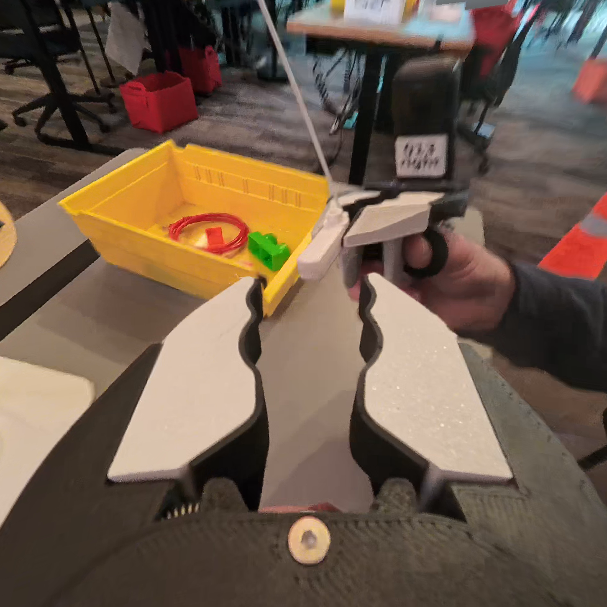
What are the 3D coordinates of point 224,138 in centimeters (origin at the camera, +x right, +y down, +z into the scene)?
(-57.6, -120.7, 249.1)

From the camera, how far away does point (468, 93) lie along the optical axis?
6.510ft

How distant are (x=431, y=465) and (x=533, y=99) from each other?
4.446 meters

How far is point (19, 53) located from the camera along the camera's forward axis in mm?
2047

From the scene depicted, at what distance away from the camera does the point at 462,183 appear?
7.026 feet

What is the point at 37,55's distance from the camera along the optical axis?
1906mm

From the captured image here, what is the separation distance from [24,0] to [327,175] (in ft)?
7.433

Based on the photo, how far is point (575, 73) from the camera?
3905 mm

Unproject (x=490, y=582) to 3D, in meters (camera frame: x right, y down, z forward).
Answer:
(0.025, 0.037, 0.044)

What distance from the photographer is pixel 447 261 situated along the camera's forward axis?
227mm

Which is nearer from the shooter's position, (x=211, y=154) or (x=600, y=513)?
(x=600, y=513)

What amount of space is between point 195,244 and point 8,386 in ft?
0.947

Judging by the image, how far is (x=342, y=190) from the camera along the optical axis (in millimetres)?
640

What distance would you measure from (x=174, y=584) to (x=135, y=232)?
1.360ft

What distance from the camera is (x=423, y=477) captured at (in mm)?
61

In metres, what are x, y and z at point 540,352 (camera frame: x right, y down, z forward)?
(0.215, 0.044, 0.300)

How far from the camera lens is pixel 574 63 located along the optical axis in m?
4.162

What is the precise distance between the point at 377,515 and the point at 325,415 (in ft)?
1.040

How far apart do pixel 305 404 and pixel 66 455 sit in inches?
12.29

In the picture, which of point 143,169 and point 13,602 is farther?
point 143,169

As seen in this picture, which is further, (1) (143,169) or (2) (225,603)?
(1) (143,169)
